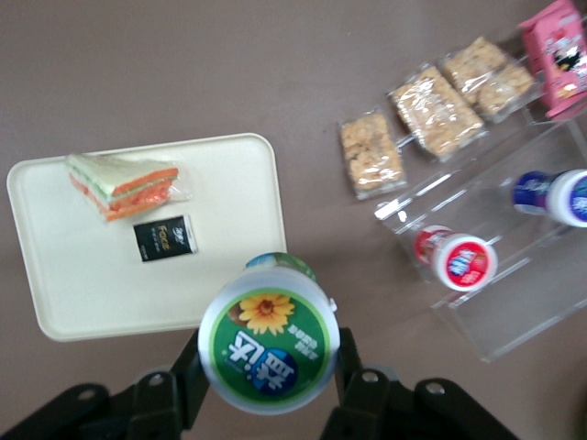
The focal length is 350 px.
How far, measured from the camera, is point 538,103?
464 mm

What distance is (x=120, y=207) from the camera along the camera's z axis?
1.381 ft

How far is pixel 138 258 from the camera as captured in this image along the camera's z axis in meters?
0.513

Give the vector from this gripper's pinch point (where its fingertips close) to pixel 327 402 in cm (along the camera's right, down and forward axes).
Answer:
(5.7, 22.9, 38.8)

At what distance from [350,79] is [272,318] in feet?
1.381

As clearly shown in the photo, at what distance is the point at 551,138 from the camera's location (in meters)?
0.482

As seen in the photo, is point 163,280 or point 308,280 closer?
point 308,280

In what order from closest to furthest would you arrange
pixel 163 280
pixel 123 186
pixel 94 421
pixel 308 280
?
pixel 94 421, pixel 308 280, pixel 123 186, pixel 163 280

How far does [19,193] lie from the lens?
0.503 meters

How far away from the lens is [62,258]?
20.27 inches

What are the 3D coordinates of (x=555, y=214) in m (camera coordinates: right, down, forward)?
(0.251, -0.005, 0.340)

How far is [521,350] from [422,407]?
0.545m

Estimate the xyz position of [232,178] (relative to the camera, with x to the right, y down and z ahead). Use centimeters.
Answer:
(-9.1, -5.9, 49.6)

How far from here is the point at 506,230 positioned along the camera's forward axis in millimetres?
501

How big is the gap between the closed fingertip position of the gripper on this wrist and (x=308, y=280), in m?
0.036

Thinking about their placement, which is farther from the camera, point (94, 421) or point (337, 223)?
point (337, 223)

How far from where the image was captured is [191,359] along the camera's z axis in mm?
122

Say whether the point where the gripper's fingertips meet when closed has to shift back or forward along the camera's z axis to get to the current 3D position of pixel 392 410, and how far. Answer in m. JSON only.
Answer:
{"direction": "back", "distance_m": 0.060}

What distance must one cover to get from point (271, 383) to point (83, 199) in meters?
0.482

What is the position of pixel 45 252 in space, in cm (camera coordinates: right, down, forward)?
(-37.1, 4.7, 51.4)

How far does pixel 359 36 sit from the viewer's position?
18.46 inches

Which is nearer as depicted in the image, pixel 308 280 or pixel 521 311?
pixel 308 280

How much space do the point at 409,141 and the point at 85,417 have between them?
47.3cm

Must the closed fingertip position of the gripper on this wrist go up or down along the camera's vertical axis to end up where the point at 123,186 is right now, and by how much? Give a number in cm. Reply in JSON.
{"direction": "up", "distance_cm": 9.3}

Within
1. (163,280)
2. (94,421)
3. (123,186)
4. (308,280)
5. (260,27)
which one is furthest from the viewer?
(163,280)

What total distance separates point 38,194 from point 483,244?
0.577 meters

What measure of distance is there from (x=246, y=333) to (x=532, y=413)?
0.616 m
